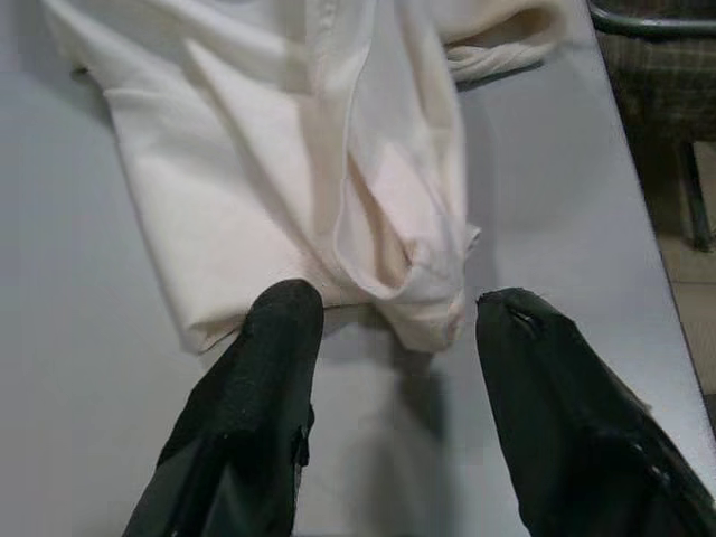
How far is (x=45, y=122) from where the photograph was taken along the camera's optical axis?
192mm

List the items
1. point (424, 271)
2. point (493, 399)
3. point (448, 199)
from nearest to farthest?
point (493, 399)
point (424, 271)
point (448, 199)

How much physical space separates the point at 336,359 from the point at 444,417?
0.033 meters

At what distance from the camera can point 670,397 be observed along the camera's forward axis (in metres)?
0.119

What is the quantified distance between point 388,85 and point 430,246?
62 millimetres

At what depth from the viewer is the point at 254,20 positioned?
155 millimetres

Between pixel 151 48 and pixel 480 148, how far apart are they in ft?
0.405

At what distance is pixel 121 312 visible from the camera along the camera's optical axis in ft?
0.457

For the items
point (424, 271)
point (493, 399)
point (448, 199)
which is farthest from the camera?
point (448, 199)

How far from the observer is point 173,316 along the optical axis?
0.449 feet

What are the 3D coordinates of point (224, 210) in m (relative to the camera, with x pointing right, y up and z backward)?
(-0.046, 0.019, -0.153)

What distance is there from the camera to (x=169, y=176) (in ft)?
0.521

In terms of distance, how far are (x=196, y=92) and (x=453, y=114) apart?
3.55 inches

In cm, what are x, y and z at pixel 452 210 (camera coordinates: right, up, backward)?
(2.8, 1.8, -13.9)

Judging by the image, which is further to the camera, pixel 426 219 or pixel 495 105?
pixel 495 105

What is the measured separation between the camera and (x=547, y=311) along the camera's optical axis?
82 millimetres

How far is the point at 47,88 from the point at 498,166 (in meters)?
0.201

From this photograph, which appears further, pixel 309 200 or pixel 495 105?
pixel 495 105

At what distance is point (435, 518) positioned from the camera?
10.8cm

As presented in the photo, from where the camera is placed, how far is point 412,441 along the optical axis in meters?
0.117

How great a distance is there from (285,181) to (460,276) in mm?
61

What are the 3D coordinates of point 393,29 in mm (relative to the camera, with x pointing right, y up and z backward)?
(12, 83, -156)
